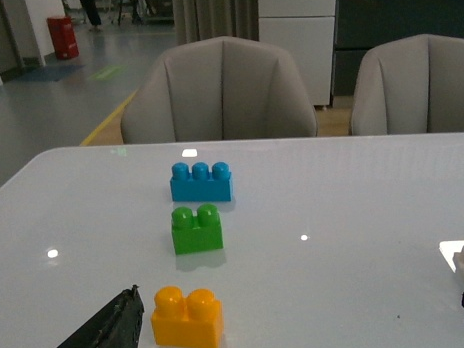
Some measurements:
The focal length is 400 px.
Operator: how should the end effector move to reach the yellow block, relative to itself
In inches, please. No need to be exact. Spell it out.
Robot: Three inches to the left; nine inches down; eight inches forward
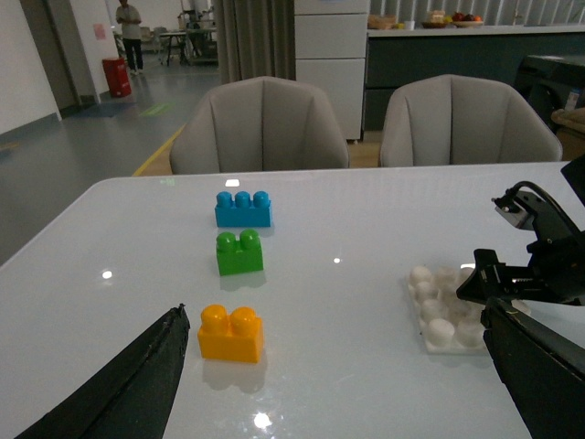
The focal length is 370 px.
Operator: how should the end effector move to reach the yellow block, relative to itself
In inches, please. No need to be exact. Spell it out.
Robot: Three inches to the left; nine inches down; eight inches forward
